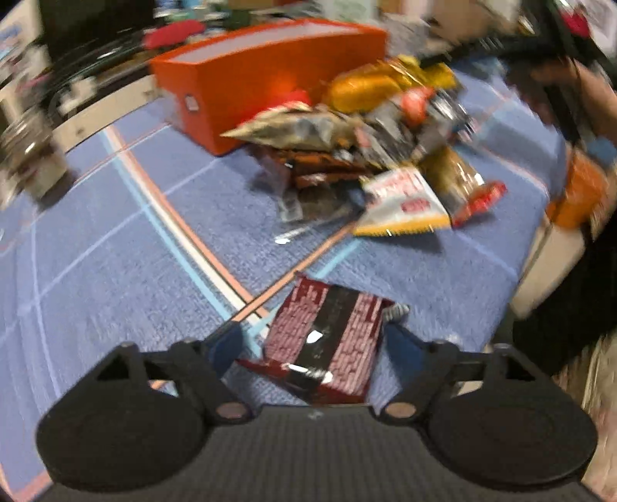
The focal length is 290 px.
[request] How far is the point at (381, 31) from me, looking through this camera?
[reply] I'd estimate 28.2 cm.
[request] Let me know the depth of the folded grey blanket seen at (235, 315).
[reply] I don't see the folded grey blanket anywhere in the frame.
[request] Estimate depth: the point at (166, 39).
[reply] Maybe 87.7 cm.
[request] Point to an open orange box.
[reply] (269, 73)
